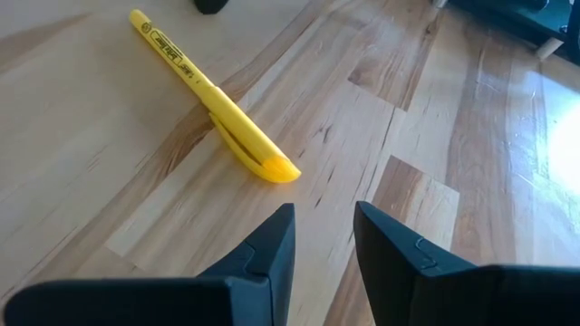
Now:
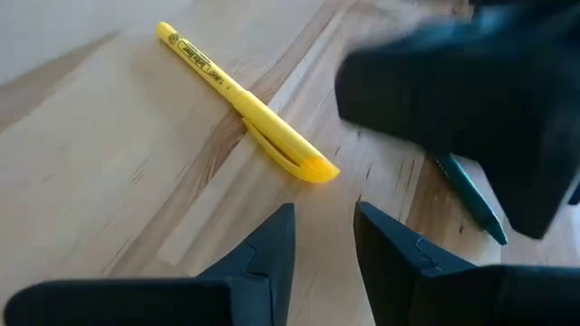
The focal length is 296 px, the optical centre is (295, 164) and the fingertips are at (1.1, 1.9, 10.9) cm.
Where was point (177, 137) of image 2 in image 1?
[140, 126]
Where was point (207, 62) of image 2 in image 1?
[180, 55]
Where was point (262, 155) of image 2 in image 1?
[226, 151]
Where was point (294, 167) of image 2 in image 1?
[257, 166]
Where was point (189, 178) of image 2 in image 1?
[149, 169]
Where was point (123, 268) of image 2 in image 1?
[67, 256]
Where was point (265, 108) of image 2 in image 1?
[234, 106]
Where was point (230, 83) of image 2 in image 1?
[200, 78]
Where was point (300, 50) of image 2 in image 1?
[276, 52]
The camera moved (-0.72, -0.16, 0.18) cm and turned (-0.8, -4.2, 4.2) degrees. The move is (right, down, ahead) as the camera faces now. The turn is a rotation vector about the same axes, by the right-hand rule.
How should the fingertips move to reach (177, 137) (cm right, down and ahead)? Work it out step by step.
In image 1: (140, 126)
Lens distortion: small
Corrected for the turn = (140, 126) rotated by (0.8, 4.2, -4.2) degrees = (164, 133)
Parallax in x = 164 - 177 = -13 px
Pixels from centre = 164 - 295 = -131 px
Depth = (focal length * move right - pixels from centre * move ahead) / parallax = (296 * (-0.72) - (-131) * 0.18) / (-13) = (-213.12 - (-23.58)) / (-13) = -189.54 / (-13) = 14.6 cm
Right of the camera = (x - centre x) * depth / focal length = (177 - 295) * 14.6 / 296 = -5.8 cm
Down from the camera = (y - centre y) * depth / focal length = (137 - 164) * 14.6 / 296 = -1.3 cm
Offset = (right, down, depth) - fingertips = (-5.8, -1.3, 14.6) - (1.1, 1.9, 10.9) = (-6.9, -3.2, 3.7) cm
Would closing now pinch that exact spot? no
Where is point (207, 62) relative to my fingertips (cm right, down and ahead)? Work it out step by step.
In image 1: (180, 55)
Lens distortion: small, but the shift is too small to rely on once the turn is undone
Estimated depth: about 15.8 cm
Right of the camera = (x - centre x) * depth / focal length = (207 - 295) * 15.8 / 296 = -4.7 cm
Down from the camera = (y - centre y) * depth / focal length = (62 - 164) * 15.8 / 296 = -5.4 cm
Offset = (right, down, depth) - fingertips = (-4.7, -5.4, 15.8) - (1.1, 1.9, 10.9) = (-5.8, -7.3, 4.9) cm
Would closing now pinch that exact spot? no
